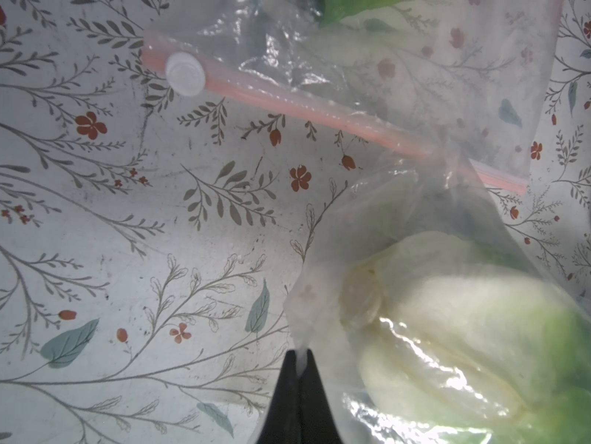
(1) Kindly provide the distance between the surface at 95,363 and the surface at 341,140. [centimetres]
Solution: 20.8
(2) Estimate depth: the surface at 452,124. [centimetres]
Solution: 20.7
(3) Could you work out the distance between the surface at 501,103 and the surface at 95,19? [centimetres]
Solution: 30.8
